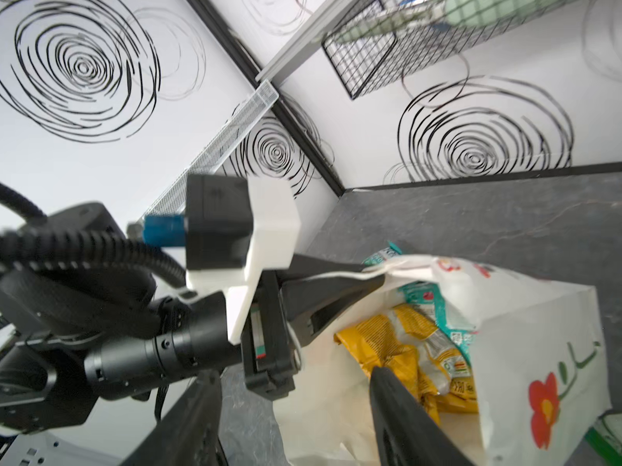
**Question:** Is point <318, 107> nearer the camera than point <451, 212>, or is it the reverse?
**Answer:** point <451, 212>

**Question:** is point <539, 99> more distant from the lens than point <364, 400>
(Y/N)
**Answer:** Y

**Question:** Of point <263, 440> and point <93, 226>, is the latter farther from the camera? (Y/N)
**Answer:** N

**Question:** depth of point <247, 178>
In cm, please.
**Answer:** 10.9 cm

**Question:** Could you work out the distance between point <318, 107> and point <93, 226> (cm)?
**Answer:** 71.4 cm

